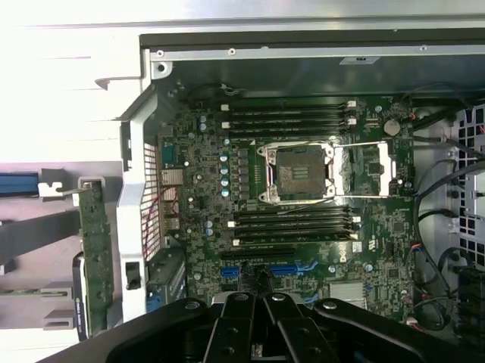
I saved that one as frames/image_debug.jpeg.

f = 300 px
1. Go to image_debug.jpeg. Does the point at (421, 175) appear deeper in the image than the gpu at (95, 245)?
Yes.
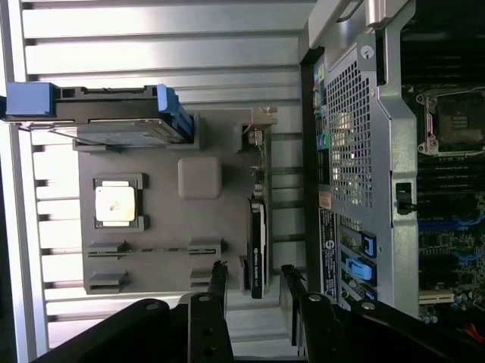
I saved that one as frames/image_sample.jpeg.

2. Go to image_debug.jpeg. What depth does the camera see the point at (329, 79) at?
29.4 cm.
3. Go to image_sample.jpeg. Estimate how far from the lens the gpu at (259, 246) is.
26.9 cm.
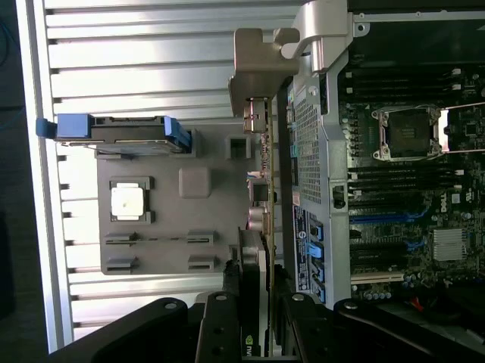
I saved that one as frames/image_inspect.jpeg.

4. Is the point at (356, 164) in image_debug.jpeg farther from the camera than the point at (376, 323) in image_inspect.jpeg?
Yes.
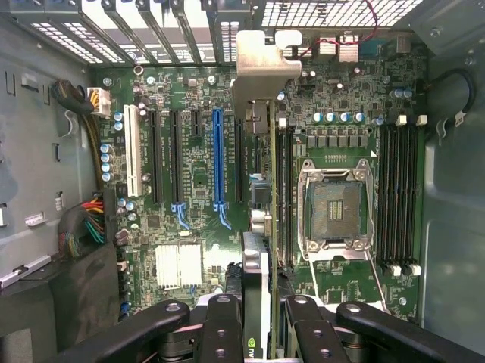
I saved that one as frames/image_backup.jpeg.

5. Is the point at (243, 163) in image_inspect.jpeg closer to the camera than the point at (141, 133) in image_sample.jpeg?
No.
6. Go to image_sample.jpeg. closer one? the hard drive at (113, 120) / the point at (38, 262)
The hard drive at (113, 120).
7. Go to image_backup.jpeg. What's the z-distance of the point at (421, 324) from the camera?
30.9 cm.
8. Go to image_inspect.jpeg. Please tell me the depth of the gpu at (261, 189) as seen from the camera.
14.9 cm.
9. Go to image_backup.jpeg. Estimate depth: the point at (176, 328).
9.6 cm.
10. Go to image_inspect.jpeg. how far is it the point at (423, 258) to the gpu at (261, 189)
38.1 cm.
